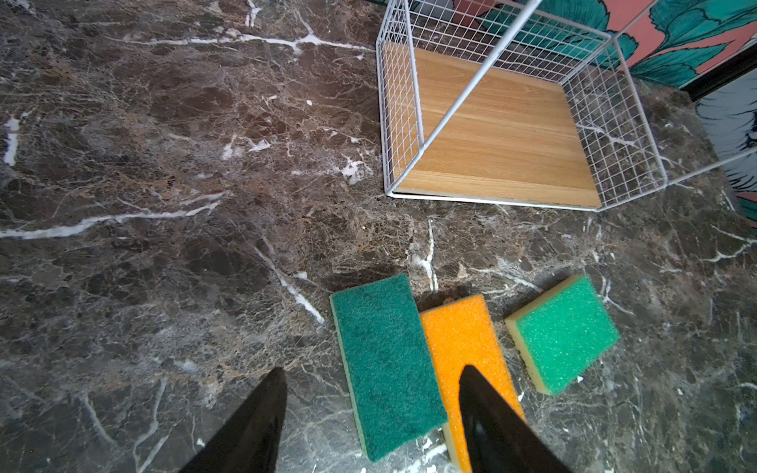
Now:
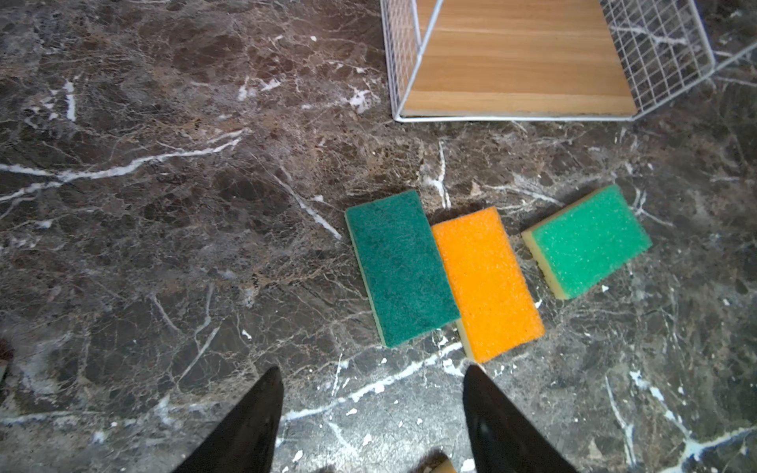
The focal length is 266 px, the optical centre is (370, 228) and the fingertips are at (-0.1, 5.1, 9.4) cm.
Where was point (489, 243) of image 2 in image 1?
[476, 335]
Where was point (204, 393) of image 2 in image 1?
out of view
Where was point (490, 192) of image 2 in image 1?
[476, 275]
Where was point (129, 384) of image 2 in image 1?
out of view
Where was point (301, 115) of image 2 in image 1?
[290, 181]
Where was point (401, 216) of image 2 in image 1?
[390, 304]
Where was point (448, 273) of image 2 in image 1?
[436, 369]
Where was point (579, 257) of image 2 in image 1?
[559, 351]
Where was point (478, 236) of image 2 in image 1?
[466, 327]
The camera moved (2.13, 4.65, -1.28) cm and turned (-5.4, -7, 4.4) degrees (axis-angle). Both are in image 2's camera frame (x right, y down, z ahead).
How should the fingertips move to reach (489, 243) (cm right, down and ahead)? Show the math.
In image 1: (476, 335)
Lens distortion: small, but non-square pixels can throw off triangulation
Depth ≈ 25.0 cm
Right of the camera = (x - centre x) * depth / focal length = (489 - 370) * 25.0 / 266 = 11.2 cm
Down from the camera = (y - centre y) * depth / focal length = (243 - 228) * 25.0 / 266 = 1.4 cm
From the fingertips = (right, down, depth) - fingertips = (11.2, 1.4, 25.0) - (-0.1, 5.1, 9.4) = (11.3, -3.7, 15.6) cm
Between the fingers? no
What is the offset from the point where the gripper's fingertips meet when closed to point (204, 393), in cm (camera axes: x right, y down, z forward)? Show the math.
In image 1: out of view, so can't triangulate
Depth ≈ 20.9 cm
Right of the camera ≈ -13.1 cm
Down from the camera ≈ 12.2 cm
From the fingertips = (right, down, depth) - fingertips = (-13.1, 12.2, 20.9) - (-0.1, 5.1, 9.4) = (-13.0, 7.1, 11.5) cm
Between the fingers? no
